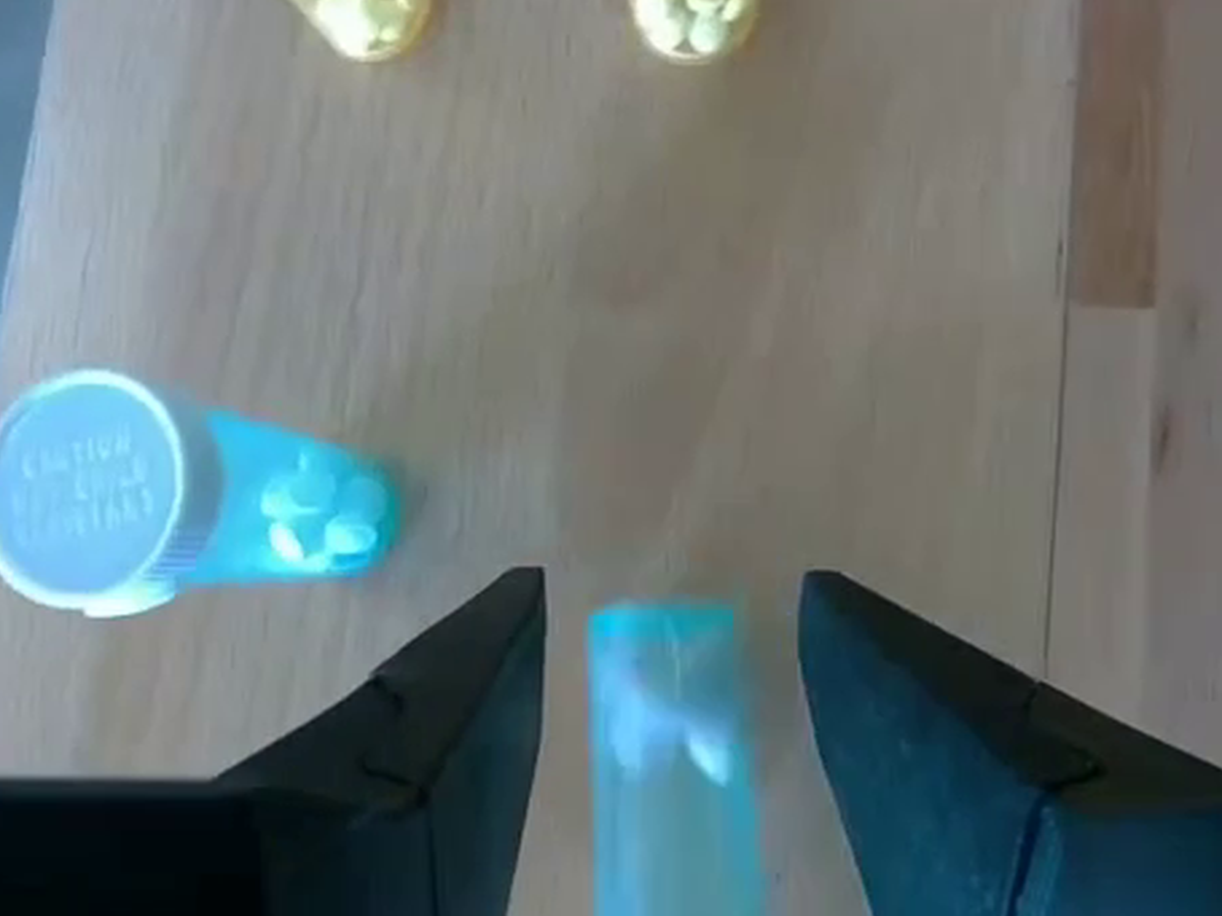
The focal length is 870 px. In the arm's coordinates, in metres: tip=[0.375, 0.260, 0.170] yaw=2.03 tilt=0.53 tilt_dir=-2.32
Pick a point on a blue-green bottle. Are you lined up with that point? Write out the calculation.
Blue-green bottle: at (672, 723)
Going straight down, the gripper lands at: (712, 607)
Offset right in the image ≈ -0.007 m
Offset up in the image ≈ -0.018 m
Image right, in the arm's axes = (cos(yaw), sin(yaw)) = (cos(2.03), sin(2.03)) = (-0.443, 0.896)
Image up, in the arm's axes = (-sin(yaw), cos(yaw)) = (-0.896, -0.443)
Move = offset right * image right + offset up * image up = -0.007 * (-0.443, 0.896) + (-0.018) * (-0.896, -0.443) = (0.019, 0.002) m
Goal = tip + move = (0.375, 0.260) + (0.019, 0.002) = (0.394, 0.262) m
Distance to move = sqrt(0.019^2 + 0.002^2) = 0.019 m
Lined up (within 0.02 m)? 0.019 < 0.02, so yes
